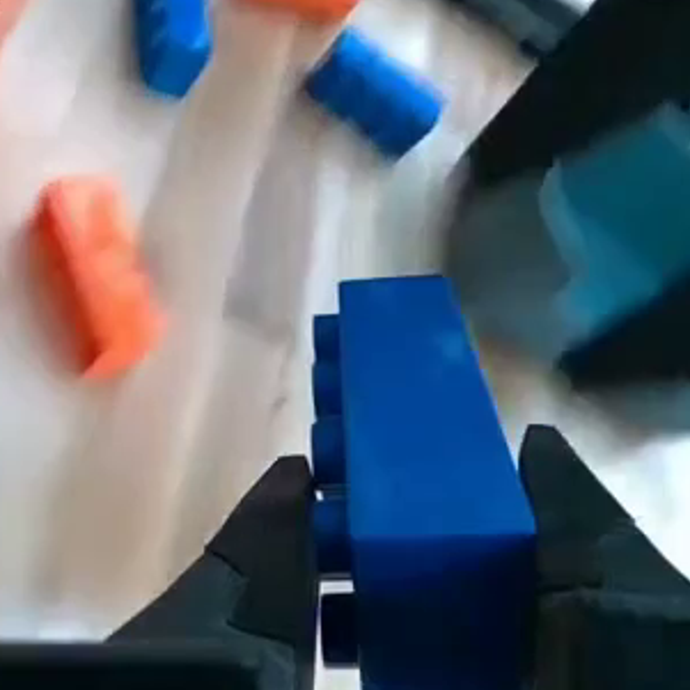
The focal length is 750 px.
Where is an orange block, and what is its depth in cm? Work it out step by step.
Position in the image: (83, 221)
Endpoints: (55, 289), (139, 257)
Span in the image = sqrt((139 - 55)^2 + (289 - 257)^2) = 90 px
Real span ≈ 3.3 cm
Depth = focal length * real span / span in the image = 750 * 3.3 / 90 = 27.5 cm
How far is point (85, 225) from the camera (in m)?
0.26
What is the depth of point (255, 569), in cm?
7.0
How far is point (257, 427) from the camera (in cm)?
29.9
